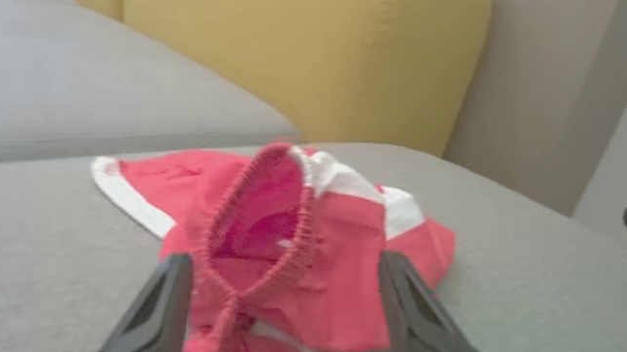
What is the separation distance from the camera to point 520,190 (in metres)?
0.917

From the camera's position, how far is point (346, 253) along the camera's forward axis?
0.226 meters

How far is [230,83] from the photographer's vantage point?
37.65 inches

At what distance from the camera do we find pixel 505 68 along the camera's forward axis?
0.932 metres

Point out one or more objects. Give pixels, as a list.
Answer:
- elastic waistband (300, 219)

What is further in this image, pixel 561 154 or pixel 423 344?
pixel 561 154

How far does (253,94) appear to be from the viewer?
982mm

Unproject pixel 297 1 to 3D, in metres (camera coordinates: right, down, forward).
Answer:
(-0.031, -0.309, 0.880)

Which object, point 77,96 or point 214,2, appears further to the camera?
point 214,2

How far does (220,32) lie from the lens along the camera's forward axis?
1.083 meters

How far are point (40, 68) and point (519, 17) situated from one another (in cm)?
81.2

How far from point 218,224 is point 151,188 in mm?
178

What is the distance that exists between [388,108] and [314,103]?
4.99 inches

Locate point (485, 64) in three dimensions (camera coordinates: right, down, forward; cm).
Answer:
(32.9, -21.2, 95.6)

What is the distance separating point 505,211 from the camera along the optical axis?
1.707 feet

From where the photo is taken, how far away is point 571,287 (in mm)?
393

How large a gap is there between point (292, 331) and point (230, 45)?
3.043 feet

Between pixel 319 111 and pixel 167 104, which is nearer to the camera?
pixel 167 104
